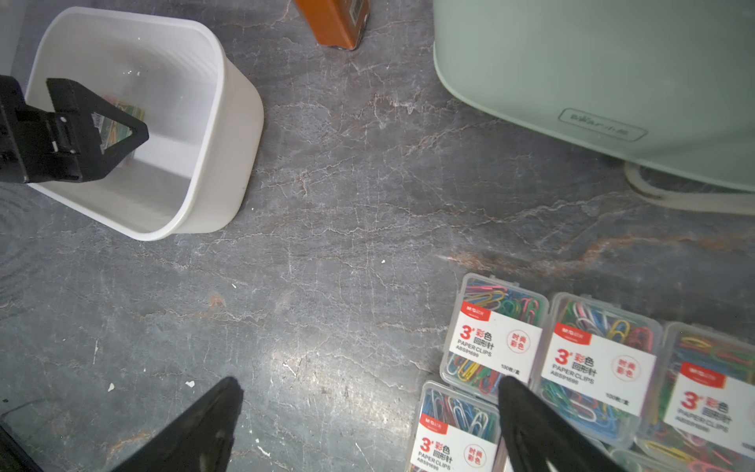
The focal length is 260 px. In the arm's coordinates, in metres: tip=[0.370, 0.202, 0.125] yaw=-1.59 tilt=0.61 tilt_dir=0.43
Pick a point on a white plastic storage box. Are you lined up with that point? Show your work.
White plastic storage box: pixel (153, 61)
Where the gripper would land, going straight down: (414, 317)
Offset right in the image ≈ -0.273 m
Offset up in the image ≈ 0.234 m
Image right, in the arm's axes = (cos(yaw), sin(yaw)) = (cos(-1.59), sin(-1.59)) = (-0.019, -1.000)
Image up, in the arm's axes = (-sin(yaw), cos(yaw)) = (1.000, -0.019)
Move = offset right × image right + offset up × image up = -0.273 × (-0.019, -1.000) + 0.234 × (1.000, -0.019) = (0.239, 0.269) m
Goal = tip + move = (0.370, 0.202) + (0.239, 0.269) = (0.609, 0.471) m
Distance to move = √(0.239² + 0.269²) = 0.360 m
Lined up (within 0.02 m)? 0.360 ≥ 0.02, so no
